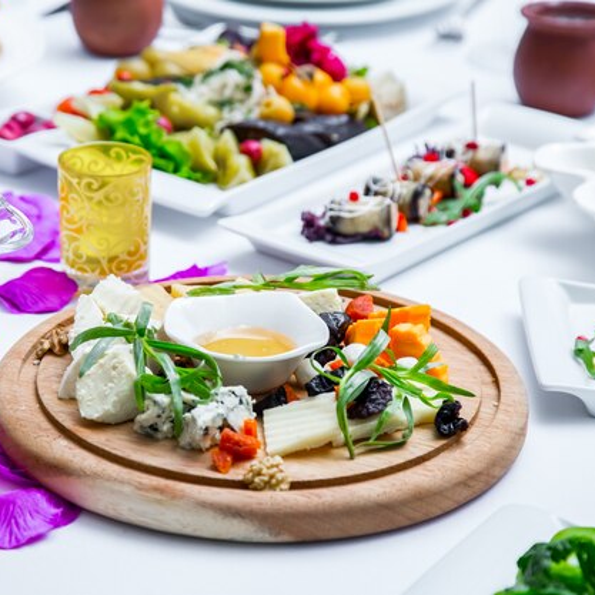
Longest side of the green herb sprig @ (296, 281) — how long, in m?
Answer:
0.12 m
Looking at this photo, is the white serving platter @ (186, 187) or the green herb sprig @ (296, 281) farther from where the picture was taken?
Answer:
The white serving platter
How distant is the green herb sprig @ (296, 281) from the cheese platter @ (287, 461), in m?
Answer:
0.19 m
